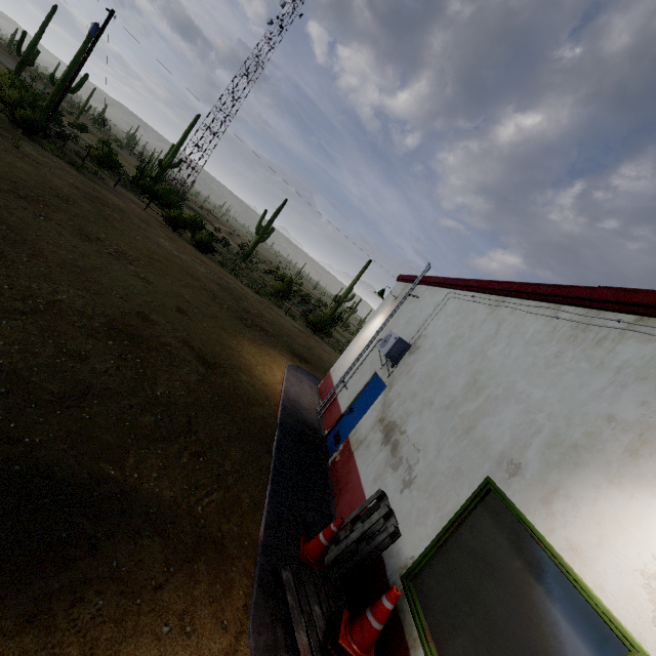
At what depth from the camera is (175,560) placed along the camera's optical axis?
332cm

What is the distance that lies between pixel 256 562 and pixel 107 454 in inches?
87.6

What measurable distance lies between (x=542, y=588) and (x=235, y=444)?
4.56m

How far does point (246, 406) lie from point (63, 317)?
377 cm

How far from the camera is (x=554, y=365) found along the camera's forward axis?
12.6 ft

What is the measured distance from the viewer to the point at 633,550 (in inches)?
90.9

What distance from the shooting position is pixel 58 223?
9477mm

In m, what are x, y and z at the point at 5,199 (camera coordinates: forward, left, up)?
(8.50, 8.35, 3.33)

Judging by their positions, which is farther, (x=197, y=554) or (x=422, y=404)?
(x=422, y=404)

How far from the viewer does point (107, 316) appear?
678 cm

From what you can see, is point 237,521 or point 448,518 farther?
point 237,521

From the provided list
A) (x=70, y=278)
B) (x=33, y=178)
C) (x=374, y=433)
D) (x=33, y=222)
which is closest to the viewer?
(x=374, y=433)

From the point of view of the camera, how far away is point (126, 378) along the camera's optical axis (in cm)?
537

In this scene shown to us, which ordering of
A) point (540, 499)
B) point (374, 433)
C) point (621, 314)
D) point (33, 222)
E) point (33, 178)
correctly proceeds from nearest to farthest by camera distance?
point (540, 499), point (621, 314), point (374, 433), point (33, 222), point (33, 178)

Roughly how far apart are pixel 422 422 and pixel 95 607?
4.38 m

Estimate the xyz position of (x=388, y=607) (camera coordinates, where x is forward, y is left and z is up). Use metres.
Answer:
(3.30, -0.61, -2.81)

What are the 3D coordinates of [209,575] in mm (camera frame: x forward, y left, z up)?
(3438, 1241, -2594)

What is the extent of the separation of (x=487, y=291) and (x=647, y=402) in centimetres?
344

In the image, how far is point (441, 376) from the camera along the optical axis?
566 centimetres

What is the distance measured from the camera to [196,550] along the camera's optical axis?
11.7 feet

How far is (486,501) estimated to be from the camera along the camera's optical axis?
140 inches

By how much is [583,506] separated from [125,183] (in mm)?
33509

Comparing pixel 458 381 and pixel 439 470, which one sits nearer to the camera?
pixel 439 470
